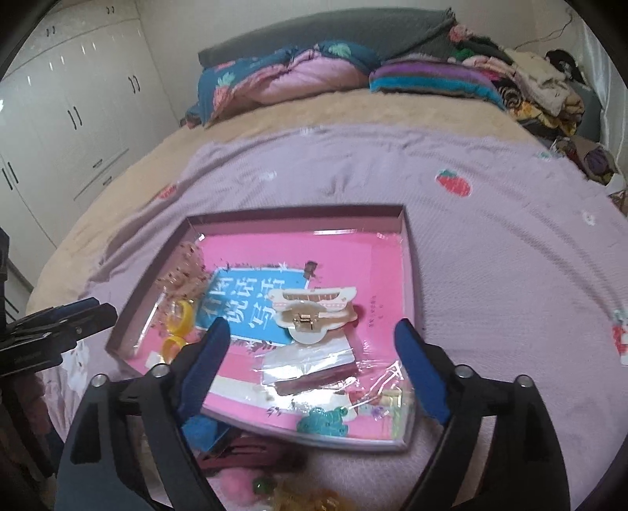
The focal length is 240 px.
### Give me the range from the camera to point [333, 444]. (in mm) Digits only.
110

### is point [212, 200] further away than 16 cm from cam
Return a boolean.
true

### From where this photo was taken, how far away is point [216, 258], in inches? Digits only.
11.8

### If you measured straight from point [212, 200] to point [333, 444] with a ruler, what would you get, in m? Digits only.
0.409

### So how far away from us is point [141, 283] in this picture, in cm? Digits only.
25.0

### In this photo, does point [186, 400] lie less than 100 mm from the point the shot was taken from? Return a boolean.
true

